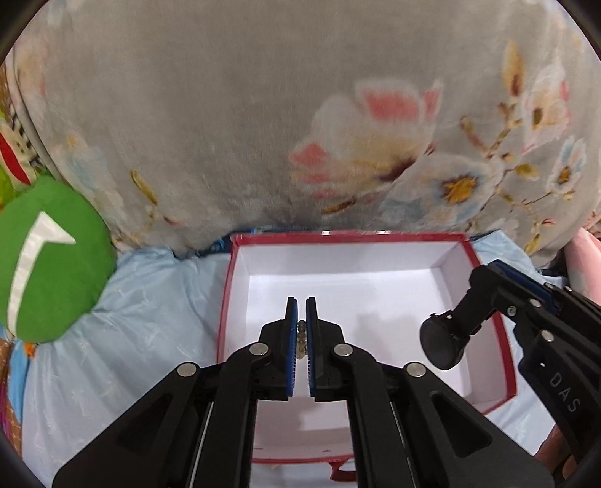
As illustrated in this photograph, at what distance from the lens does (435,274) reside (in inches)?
13.54

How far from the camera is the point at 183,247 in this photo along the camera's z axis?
15.63 inches

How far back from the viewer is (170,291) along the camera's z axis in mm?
327

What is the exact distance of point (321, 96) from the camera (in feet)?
0.66

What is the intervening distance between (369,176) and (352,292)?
0.538ft

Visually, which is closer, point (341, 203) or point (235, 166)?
point (235, 166)

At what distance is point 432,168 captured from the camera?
277 mm

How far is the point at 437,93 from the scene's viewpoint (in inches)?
7.24

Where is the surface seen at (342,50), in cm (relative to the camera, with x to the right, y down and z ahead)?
(3.8, -17.7, 15.8)

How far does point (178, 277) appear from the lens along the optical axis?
345 millimetres

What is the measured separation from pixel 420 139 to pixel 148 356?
1.532ft

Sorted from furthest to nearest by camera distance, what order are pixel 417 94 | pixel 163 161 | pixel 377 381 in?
pixel 163 161, pixel 417 94, pixel 377 381

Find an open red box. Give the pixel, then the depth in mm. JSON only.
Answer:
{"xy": [228, 300], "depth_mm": 236}

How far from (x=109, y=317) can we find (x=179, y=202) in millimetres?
243

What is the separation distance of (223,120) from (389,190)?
0.24 meters

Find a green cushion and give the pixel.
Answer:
(50, 258)

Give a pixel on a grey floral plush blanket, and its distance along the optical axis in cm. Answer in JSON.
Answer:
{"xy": [263, 110], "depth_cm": 21.3}

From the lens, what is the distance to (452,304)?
0.31 meters

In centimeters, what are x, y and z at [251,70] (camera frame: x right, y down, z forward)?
(-4.6, -16.5, 17.6)

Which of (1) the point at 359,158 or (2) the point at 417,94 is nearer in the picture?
(2) the point at 417,94
